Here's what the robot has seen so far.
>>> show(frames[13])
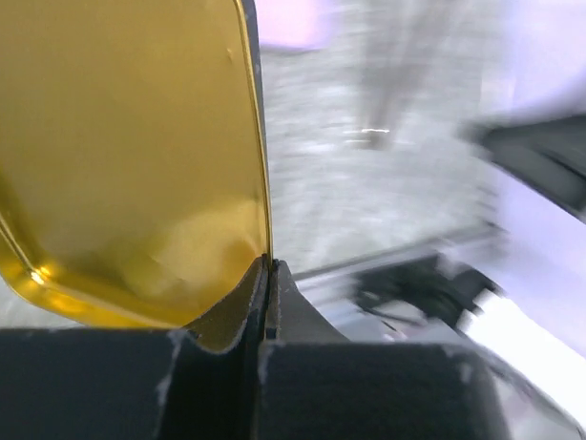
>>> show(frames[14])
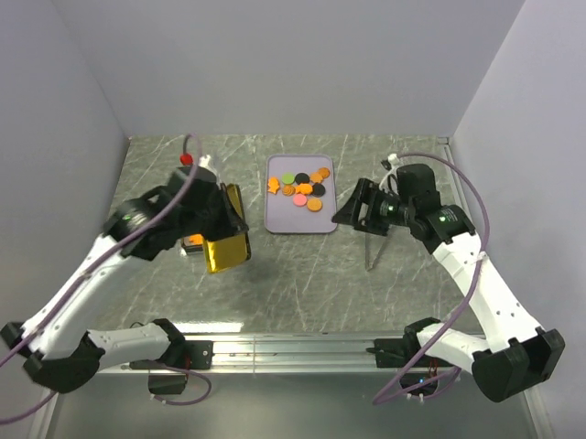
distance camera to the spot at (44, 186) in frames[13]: 21 centimetres
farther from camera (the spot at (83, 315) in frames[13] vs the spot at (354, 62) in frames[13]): the spot at (354, 62) in frames[13]
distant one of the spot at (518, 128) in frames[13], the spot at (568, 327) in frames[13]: the spot at (568, 327) in frames[13]
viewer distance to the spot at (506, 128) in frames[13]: 26 centimetres
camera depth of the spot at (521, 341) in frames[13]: 46 centimetres
